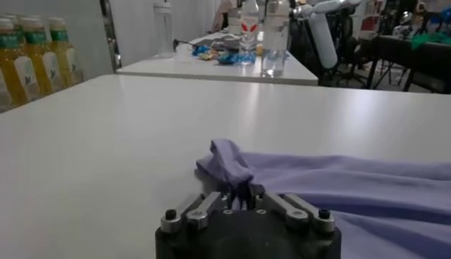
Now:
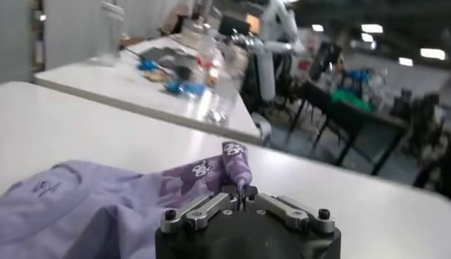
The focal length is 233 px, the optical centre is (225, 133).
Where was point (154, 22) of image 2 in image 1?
[204, 28]
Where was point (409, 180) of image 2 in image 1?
out of view
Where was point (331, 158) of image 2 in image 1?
hidden
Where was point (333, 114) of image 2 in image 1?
[419, 63]
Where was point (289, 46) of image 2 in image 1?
[343, 0]
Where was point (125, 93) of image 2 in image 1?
[185, 70]
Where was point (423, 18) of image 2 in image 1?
out of view
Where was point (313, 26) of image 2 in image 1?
out of view
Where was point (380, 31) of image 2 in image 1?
out of view
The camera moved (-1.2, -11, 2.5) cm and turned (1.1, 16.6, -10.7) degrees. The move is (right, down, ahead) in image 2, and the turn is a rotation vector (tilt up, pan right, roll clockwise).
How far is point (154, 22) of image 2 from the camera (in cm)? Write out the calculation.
In image 1: (204, 28)
Lens distortion: small
With the camera's turn undone = (204, 28) rotated by (-1.1, -16.6, 10.7) degrees = (154, 19)
Shift in y = 19 - 22 = -3 px, too small to triangulate
Depth ≈ 438.2 cm
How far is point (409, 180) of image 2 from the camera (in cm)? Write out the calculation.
In image 1: out of view, so can't triangulate
Depth ≈ 311.7 cm
